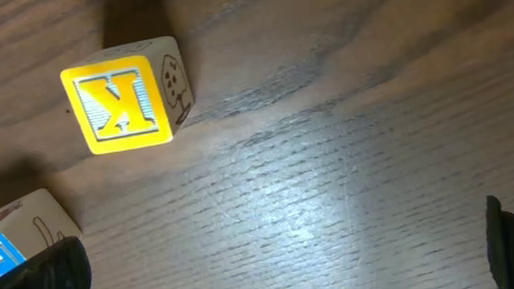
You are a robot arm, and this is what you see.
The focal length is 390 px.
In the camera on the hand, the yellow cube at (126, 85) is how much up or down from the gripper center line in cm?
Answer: up by 2.8
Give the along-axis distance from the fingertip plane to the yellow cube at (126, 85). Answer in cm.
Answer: 4.4
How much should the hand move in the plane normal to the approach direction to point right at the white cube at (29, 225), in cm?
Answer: left by 10.1; down by 3.7
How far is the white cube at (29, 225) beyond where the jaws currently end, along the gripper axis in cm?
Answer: 5.5
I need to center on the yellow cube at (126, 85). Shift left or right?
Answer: left
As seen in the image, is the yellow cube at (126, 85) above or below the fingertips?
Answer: above
